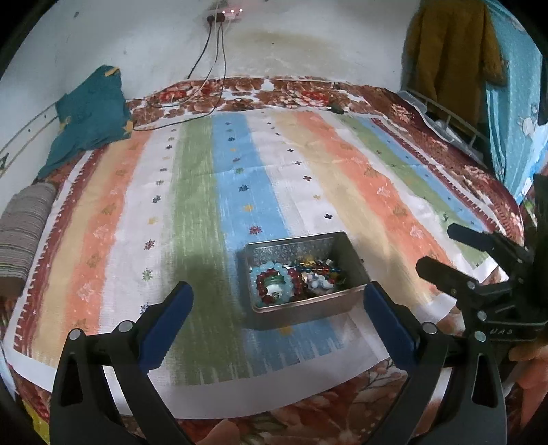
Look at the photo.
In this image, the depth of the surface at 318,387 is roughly 18.5 centimetres.
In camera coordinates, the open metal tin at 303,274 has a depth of 30.0 centimetres.
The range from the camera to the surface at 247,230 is 35.9 centimetres.
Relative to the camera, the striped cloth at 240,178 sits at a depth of 45.4 centimetres.
